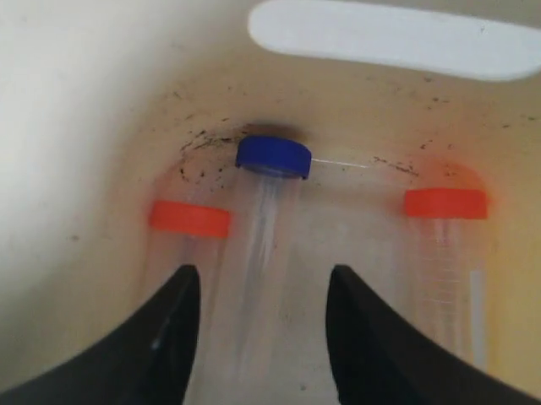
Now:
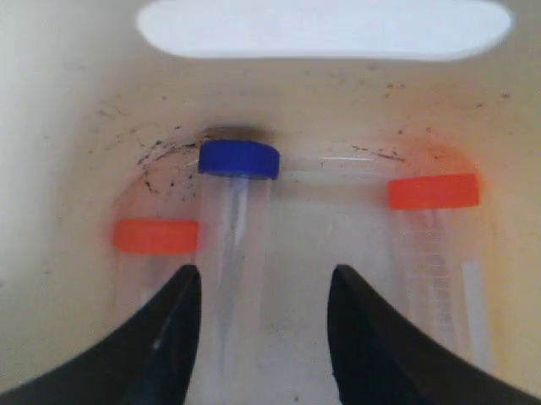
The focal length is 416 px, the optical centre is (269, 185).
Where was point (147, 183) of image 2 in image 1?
[181, 170]
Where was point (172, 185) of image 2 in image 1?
[202, 175]
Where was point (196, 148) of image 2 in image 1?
[231, 143]
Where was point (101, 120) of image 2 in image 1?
[173, 100]
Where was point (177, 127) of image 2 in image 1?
[224, 119]
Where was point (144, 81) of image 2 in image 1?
[223, 69]
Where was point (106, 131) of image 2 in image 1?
[171, 112]
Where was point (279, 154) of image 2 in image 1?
[311, 155]
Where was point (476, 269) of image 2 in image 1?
[477, 277]
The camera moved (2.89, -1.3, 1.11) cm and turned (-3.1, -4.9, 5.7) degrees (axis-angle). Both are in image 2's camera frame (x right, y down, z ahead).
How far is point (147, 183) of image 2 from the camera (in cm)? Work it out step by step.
Match in image 1: (181, 170)
Lens distortion: small
Without the rotation = (181, 170) rotated by (3.1, 4.9, -5.7) degrees = (215, 155)
Shift in x = 215 - 147 = 68 px
Pixels from centre = 215 - 269 = -54 px
Depth = (focal length * move right - pixels from centre * move ahead) / shift = (416 * 2.89 - (-54) * 1.11) / 68 = (1202.24 - (-59.94)) / 68 = 1262.18 / 68 = 18.6 cm
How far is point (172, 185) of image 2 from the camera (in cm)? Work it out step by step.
Match in image 1: (202, 175)
Lens distortion: small
Without the rotation = (202, 175) rotated by (3.1, 4.9, -5.7) degrees = (236, 158)
Shift in x = 236 - 172 = 64 px
Pixels from centre = 236 - 269 = -33 px
Depth = (focal length * move right - pixels from centre * move ahead) / shift = (416 * 2.89 - (-33) * 1.11) / 64 = (1202.24 - (-36.63)) / 64 = 1238.87 / 64 = 19.4 cm
